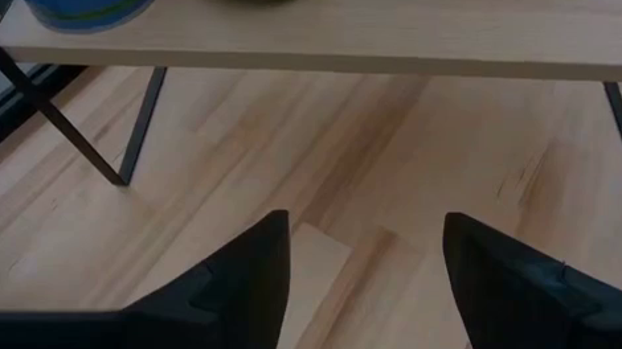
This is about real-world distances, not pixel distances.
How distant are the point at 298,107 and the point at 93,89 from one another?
185 millimetres

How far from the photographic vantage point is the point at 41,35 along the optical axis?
0.21 meters

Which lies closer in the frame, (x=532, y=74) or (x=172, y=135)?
(x=532, y=74)

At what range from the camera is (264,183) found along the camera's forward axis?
13.08 inches

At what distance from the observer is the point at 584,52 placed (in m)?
0.19

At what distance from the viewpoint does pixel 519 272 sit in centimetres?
7.1

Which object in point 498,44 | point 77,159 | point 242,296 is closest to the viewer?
point 242,296

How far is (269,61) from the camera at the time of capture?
20.2cm

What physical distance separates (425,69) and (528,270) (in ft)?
0.46

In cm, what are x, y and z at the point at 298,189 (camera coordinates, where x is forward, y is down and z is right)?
(32.8, 1.1, -0.9)

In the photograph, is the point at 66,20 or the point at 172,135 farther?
the point at 172,135

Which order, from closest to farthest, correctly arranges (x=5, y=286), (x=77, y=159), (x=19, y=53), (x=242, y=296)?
1. (x=242, y=296)
2. (x=19, y=53)
3. (x=5, y=286)
4. (x=77, y=159)

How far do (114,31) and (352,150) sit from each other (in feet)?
0.62

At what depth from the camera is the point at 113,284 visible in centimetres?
30.3

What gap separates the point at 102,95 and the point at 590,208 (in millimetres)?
409

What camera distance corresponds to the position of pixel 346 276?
0.29 m

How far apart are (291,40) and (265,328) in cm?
15.1

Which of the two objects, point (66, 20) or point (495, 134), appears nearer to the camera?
point (66, 20)

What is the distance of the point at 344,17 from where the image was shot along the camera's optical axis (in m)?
0.20

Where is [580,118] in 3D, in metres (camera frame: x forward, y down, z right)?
(0.341, -0.047, 0.225)

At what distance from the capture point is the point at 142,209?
32.9cm

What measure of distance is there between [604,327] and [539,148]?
315 mm

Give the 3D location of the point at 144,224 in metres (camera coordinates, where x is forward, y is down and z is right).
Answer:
(0.323, 0.036, -0.121)
